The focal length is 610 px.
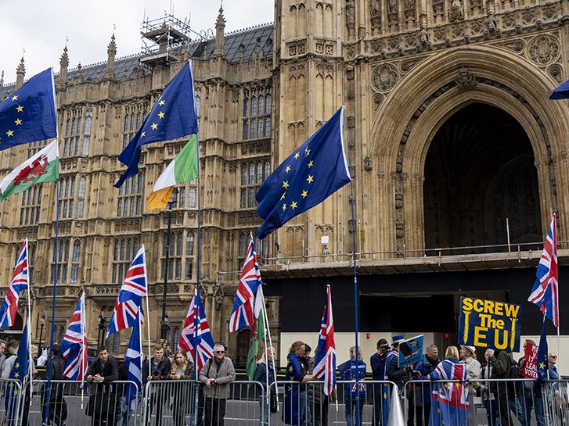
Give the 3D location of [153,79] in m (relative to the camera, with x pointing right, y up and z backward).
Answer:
(-8.20, 8.46, -39.94)

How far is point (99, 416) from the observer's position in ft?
37.5

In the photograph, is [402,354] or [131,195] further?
[131,195]

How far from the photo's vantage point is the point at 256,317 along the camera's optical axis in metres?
11.7

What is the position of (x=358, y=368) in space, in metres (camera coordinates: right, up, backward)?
(1.32, -2.76, -10.76)

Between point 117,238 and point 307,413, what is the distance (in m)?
30.0

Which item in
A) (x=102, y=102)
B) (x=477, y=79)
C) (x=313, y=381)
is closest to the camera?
(x=313, y=381)

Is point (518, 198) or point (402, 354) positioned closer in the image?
point (402, 354)

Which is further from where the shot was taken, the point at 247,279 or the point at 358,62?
the point at 358,62

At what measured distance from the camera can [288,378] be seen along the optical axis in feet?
39.3

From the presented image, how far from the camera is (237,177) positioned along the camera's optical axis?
1416 inches

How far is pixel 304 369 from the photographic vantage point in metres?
12.1

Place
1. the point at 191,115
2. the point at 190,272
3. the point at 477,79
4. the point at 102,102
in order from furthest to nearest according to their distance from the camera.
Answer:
1. the point at 102,102
2. the point at 190,272
3. the point at 477,79
4. the point at 191,115

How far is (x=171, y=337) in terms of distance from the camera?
34.2 metres

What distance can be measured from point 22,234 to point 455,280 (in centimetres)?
3159

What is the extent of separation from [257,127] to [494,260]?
19057 mm

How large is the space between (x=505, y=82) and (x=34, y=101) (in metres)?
20.6

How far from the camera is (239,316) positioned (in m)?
12.8

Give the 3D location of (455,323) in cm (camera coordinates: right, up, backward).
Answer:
(717, -462, -2510)

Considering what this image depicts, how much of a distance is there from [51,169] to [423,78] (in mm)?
19469

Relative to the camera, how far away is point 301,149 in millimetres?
12262

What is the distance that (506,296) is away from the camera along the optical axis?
21.7 metres

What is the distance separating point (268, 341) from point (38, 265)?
33194 mm
